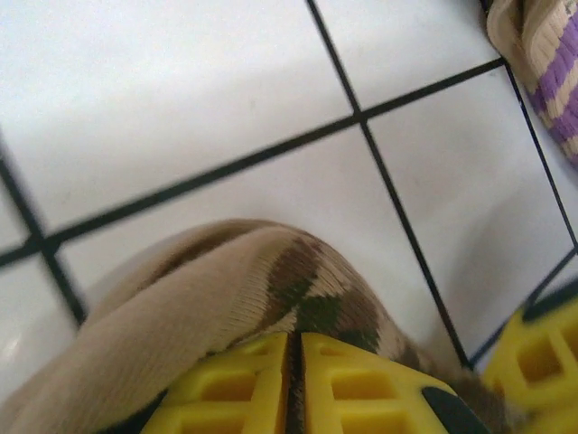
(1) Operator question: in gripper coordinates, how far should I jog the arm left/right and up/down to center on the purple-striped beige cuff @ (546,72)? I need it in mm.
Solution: right by 116 millimeters / up by 60 millimeters
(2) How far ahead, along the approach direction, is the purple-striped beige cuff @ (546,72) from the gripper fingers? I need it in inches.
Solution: 4.2 inches
